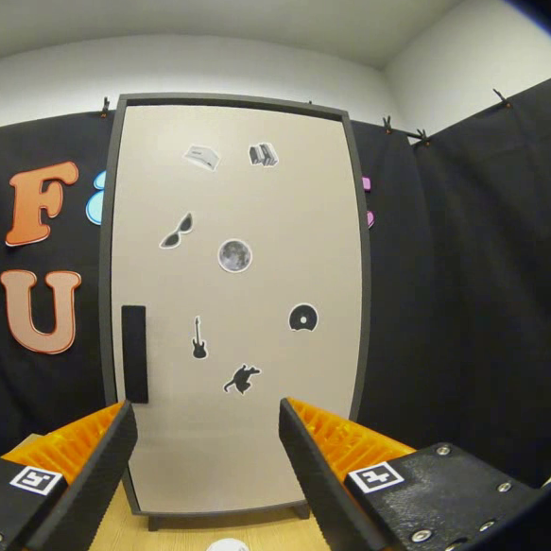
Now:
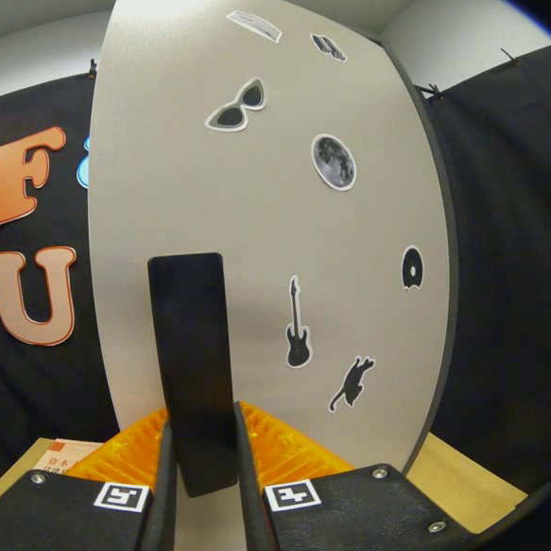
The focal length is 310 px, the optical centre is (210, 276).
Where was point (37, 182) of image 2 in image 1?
[51, 212]
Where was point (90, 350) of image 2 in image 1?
[87, 361]
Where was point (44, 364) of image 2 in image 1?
[44, 370]
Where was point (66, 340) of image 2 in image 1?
[66, 351]
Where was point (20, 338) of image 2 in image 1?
[25, 345]
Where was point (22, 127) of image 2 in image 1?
[39, 157]
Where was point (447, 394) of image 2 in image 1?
[407, 421]
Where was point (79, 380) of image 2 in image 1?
[75, 386]
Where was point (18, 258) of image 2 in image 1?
[30, 277]
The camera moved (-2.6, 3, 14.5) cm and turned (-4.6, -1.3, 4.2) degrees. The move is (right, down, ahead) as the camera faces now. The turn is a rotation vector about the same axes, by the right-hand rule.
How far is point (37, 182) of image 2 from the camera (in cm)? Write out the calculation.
Match in image 1: (51, 212)
Lens distortion: too large to triangulate
Depth by eye: about 74.5 cm
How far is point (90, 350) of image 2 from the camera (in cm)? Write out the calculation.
Match in image 1: (87, 361)
Lens distortion: too large to triangulate
Depth by eye: about 75.3 cm
